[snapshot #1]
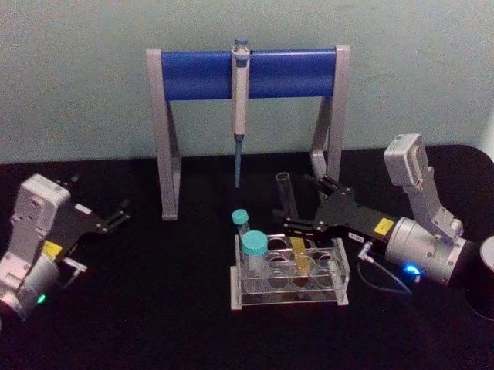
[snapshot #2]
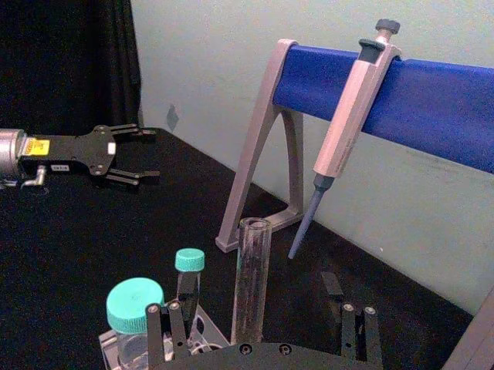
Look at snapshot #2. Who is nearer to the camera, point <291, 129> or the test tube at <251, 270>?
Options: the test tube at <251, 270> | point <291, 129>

the test tube at <251, 270>

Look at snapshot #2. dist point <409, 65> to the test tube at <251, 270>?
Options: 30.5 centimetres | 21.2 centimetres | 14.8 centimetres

21.2 centimetres

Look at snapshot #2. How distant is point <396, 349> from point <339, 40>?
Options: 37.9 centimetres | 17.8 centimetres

37.9 centimetres

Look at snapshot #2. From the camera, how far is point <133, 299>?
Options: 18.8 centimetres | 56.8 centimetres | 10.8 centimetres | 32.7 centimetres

18.8 centimetres

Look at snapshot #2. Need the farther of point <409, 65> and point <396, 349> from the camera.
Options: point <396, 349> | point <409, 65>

point <396, 349>

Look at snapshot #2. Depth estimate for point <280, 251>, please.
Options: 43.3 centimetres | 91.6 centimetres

43.3 centimetres

